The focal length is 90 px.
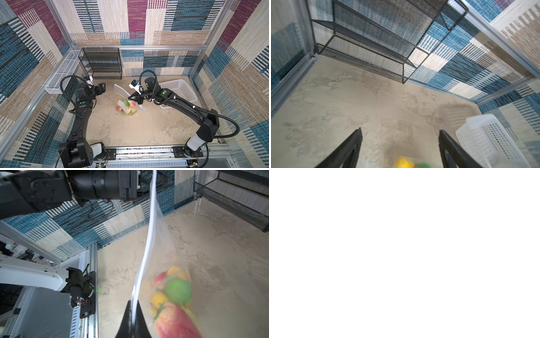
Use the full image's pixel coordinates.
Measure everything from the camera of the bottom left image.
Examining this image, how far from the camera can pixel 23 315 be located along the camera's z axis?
517 mm

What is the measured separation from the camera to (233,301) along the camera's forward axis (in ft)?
0.893

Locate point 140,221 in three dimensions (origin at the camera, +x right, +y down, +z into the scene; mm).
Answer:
(50, -195, 637)

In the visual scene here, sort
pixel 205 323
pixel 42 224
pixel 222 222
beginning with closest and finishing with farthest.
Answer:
pixel 205 323 → pixel 222 222 → pixel 42 224

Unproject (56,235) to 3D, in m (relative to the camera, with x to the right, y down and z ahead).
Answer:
(-0.450, -0.097, 0.556)

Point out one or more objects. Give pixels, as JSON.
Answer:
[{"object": "green fruit", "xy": [178, 290]}, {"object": "zipper", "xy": [148, 242]}]

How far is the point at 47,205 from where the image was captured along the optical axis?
0.181m

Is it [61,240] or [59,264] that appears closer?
[61,240]

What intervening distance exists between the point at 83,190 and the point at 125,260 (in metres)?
0.340

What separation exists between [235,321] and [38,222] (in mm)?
858

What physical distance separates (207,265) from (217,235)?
0.143 meters

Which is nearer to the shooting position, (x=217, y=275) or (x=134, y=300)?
(x=134, y=300)

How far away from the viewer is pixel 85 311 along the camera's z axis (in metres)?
0.403

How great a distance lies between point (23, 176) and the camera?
0.150 meters

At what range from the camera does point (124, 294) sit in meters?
0.394

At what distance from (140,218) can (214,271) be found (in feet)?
1.515

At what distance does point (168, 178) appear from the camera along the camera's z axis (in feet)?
0.609

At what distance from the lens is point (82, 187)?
0.191 metres
